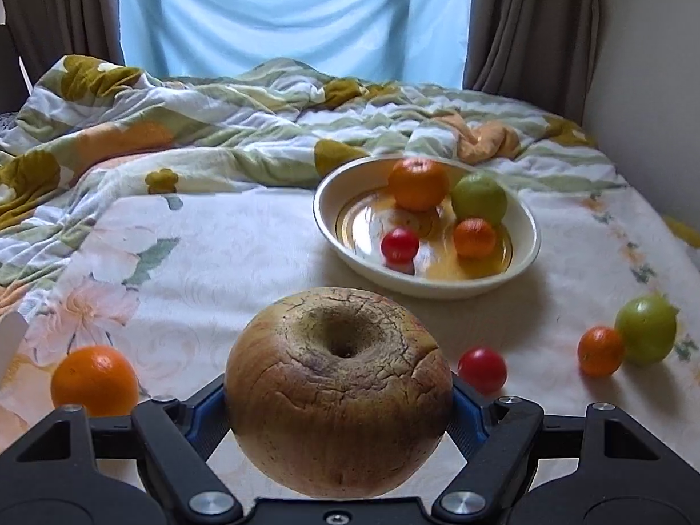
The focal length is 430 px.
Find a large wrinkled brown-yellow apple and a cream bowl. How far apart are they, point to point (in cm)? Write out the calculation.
Large wrinkled brown-yellow apple: pixel (338, 393), depth ≈ 9.9 cm
Cream bowl: pixel (338, 193), depth ≈ 38.6 cm
Gap in the image plane ≈ 10.9 cm
Depth gap = 38.6 − 9.9 = 28.7 cm
Straight-line distance = √(gap in the image plane² + depth gap²) = √(10.9² + 28.7²) = 30.7 cm
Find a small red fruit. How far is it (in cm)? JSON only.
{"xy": [399, 246], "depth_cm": 32.6}
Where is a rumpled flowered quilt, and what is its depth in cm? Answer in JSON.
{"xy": [80, 153], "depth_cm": 78.5}
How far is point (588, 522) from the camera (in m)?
0.050
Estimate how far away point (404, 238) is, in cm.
32.9
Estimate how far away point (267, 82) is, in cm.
113.1
